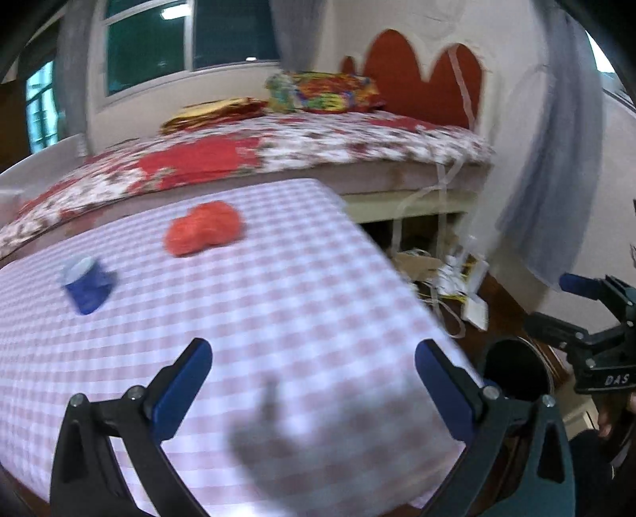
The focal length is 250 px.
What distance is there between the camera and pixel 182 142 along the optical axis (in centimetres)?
58.9

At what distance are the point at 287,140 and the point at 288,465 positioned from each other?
1.849 feet

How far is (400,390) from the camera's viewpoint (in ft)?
0.54

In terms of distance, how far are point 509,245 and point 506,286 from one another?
0.547 ft

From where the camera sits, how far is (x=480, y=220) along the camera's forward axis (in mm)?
807

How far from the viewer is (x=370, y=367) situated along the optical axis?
0.600 feet

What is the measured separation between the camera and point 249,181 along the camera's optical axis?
489 mm

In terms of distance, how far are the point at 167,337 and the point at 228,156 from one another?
411mm

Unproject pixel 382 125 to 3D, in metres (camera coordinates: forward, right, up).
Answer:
(0.754, 0.264, 0.537)

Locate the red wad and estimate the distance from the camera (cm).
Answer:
(204, 233), 28.9 cm

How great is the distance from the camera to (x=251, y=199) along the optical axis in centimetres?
42.1

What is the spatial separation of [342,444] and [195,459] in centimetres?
10.7

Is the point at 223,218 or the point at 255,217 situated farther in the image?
the point at 255,217

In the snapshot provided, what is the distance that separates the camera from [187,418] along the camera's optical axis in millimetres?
147

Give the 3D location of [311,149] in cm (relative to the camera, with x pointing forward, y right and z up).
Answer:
(50.0, 0.1, 27.4)

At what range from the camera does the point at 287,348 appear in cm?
20.0

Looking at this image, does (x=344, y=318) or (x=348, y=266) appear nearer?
(x=344, y=318)

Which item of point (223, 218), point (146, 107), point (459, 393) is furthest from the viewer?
point (146, 107)
